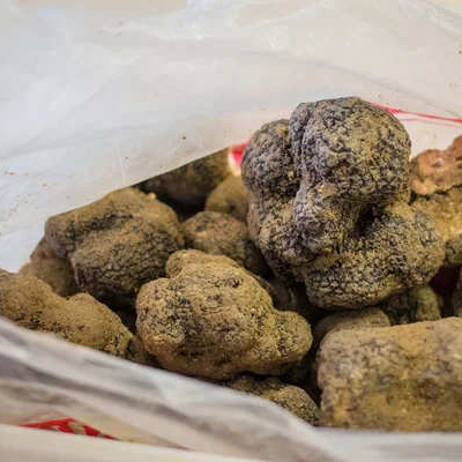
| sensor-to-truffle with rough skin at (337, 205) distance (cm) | 34.2 |
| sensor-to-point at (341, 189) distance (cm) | 33.7 |
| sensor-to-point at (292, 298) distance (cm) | 38.0 |
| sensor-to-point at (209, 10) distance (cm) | 38.0 |
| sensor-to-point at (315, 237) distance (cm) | 34.2 |
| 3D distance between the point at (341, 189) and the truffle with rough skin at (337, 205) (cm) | 0.7 |
